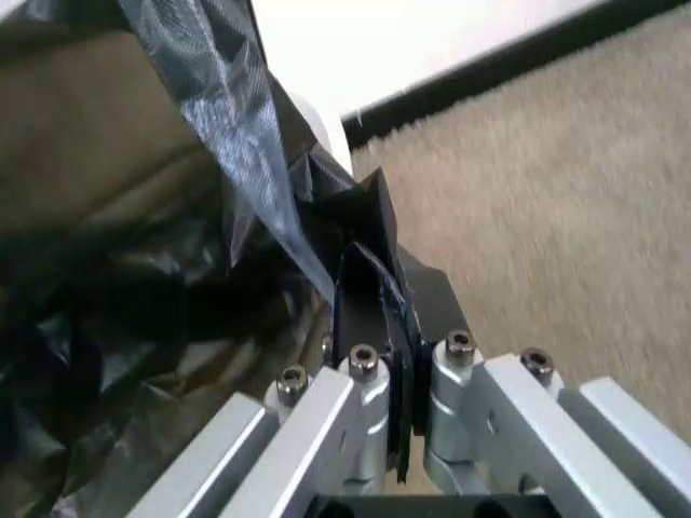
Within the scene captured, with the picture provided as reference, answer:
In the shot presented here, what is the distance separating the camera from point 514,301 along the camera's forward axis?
16.76 inches

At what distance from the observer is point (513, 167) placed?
506 mm

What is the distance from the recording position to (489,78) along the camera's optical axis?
56.4cm

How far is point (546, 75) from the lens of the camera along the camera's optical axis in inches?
21.84

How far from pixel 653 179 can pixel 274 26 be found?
1.686 ft

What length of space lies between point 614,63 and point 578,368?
385 millimetres

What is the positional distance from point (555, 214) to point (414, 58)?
264mm

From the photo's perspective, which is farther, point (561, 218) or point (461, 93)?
point (461, 93)

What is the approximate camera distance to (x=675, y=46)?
1.668 ft

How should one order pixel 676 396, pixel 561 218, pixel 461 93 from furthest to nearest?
pixel 461 93, pixel 561 218, pixel 676 396

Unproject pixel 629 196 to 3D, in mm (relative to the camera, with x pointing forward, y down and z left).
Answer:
(438, -62, -366)

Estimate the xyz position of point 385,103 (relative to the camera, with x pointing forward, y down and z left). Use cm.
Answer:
(57.0, -19.4, -7.3)

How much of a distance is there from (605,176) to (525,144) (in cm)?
10.6

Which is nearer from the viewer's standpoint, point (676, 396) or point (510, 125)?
point (676, 396)

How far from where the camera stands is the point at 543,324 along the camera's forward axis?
0.404 metres

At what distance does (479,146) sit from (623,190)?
188 millimetres

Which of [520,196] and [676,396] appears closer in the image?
[676,396]

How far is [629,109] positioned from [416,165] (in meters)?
0.301

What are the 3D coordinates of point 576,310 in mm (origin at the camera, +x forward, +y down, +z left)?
(400, 42, -271)

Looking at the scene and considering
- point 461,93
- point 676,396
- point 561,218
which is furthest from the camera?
point 461,93

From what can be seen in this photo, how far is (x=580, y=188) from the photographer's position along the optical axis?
462 millimetres

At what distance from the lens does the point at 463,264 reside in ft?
1.531

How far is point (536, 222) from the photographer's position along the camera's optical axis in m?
0.460
